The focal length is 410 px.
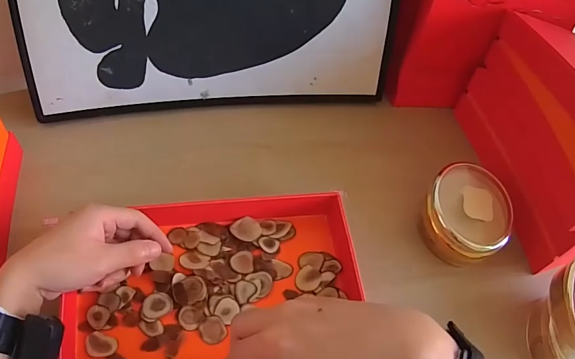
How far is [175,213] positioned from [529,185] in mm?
452

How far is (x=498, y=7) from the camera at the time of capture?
48.5cm

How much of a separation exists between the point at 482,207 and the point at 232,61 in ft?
1.178

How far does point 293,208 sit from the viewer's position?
45.7 centimetres

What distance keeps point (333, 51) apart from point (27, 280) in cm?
45.5

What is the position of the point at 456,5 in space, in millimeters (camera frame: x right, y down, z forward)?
(228, -230, 472)

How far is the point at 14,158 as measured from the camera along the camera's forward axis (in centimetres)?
45.0

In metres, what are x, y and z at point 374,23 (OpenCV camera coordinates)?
(0.121, -0.211, 0.516)

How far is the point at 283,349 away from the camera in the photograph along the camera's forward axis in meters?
0.240

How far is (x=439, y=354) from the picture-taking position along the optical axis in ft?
0.772

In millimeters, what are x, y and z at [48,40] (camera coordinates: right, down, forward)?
(-291, -183, 427)

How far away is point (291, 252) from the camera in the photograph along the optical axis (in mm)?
435

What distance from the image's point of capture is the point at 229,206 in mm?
444

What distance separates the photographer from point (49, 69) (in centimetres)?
45.3

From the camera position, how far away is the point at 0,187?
406 millimetres
